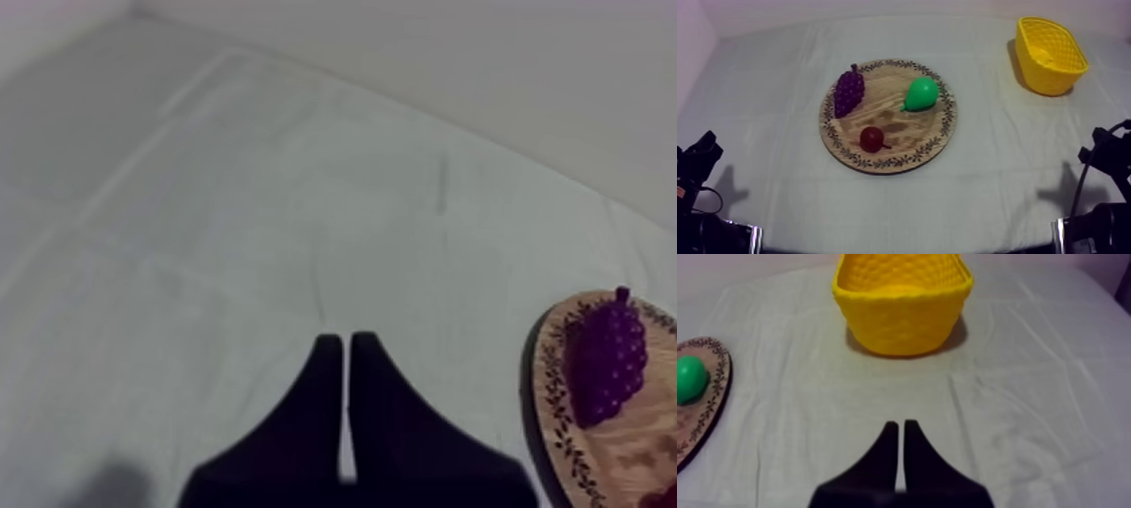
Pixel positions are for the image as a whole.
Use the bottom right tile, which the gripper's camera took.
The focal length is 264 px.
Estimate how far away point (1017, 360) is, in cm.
36.1
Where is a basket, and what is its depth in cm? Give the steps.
Location: (903, 318)
Edge pixels: (838, 305), (962, 305)
Size in the image = 962 - 838 = 124 px
Physical size: about 15.2 cm
Depth = focal length * physical size / size in the image = 264 * 15.2 / 124 = 32.4 cm
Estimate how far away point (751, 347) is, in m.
0.374
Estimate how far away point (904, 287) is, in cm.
47.2
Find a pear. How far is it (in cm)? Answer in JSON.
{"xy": [690, 378], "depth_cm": 27.4}
